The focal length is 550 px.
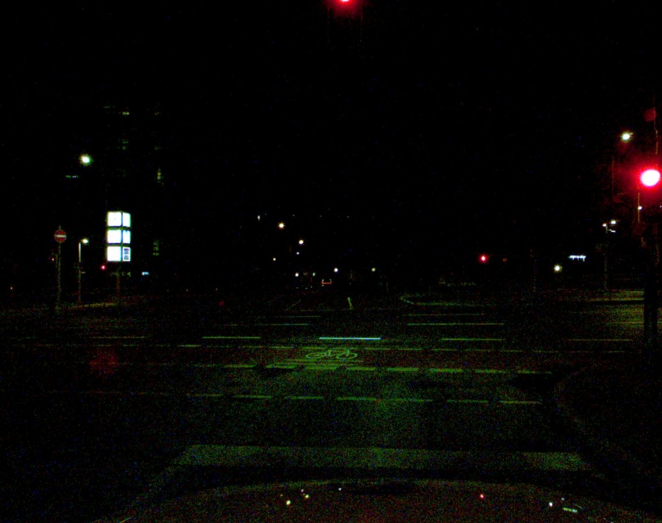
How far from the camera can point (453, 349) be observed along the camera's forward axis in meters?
11.1

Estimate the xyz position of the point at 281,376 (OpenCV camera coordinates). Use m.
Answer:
(-0.73, 1.74, 8.41)

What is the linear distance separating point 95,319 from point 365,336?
13.3 meters

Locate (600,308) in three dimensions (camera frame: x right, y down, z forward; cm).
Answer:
(1021, 175, 2020)

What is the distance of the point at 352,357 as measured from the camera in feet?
33.9

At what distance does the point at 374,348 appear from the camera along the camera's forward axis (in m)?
11.6

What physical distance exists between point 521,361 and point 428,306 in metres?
14.7

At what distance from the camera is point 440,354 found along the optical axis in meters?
10.5

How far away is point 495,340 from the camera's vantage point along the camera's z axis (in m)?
12.7

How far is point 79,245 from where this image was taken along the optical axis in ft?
224

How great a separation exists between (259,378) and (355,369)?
5.16ft

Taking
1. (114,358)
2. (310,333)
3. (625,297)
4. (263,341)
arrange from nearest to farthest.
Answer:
(114,358) < (263,341) < (310,333) < (625,297)

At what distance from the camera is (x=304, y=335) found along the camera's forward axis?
46.1 ft

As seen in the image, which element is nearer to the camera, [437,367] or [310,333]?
[437,367]

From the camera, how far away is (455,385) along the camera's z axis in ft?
25.0

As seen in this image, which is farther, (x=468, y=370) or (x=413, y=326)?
(x=413, y=326)

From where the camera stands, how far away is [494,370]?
8846 mm

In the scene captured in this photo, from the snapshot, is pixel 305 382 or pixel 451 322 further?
pixel 451 322

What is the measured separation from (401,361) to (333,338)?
3.86 metres

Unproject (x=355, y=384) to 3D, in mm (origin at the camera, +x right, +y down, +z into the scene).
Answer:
(361, 1739, 7824)

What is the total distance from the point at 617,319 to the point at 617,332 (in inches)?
124

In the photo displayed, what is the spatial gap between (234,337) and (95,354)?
11.8ft

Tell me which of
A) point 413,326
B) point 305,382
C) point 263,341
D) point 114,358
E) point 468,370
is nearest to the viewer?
point 305,382
